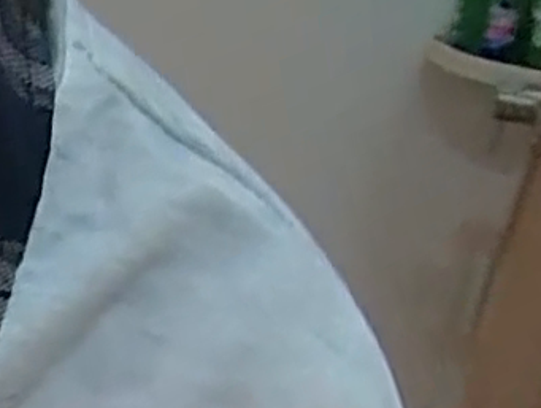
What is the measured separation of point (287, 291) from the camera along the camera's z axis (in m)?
0.20

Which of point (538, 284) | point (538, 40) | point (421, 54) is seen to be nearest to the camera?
point (538, 284)

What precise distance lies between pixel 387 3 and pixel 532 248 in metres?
0.58

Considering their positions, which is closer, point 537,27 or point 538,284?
point 538,284

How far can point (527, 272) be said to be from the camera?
1.21 m

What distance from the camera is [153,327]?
18.9 centimetres

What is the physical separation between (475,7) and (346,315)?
4.493ft

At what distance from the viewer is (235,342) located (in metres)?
0.19

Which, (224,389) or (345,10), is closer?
(224,389)

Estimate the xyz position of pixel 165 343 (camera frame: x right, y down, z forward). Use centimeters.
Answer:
(-2.1, 2.8, 18.8)

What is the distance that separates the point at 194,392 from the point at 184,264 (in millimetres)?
26

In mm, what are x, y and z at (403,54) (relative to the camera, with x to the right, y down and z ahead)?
(222, -248, 1590)

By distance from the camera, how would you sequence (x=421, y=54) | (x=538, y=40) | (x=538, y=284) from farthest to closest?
(x=421, y=54) > (x=538, y=40) > (x=538, y=284)

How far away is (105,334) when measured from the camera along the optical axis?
18.7cm

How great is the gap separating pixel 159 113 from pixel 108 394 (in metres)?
0.06

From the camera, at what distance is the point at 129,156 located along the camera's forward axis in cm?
19.6

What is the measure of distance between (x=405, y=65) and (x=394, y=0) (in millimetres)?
112

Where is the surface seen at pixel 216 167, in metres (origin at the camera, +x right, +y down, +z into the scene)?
(-0.011, -0.008, 0.203)

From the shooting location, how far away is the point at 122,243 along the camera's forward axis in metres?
0.18

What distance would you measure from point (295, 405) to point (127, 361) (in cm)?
3.5

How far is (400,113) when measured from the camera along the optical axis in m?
1.58

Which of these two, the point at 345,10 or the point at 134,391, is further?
the point at 345,10

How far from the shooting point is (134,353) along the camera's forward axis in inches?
7.36
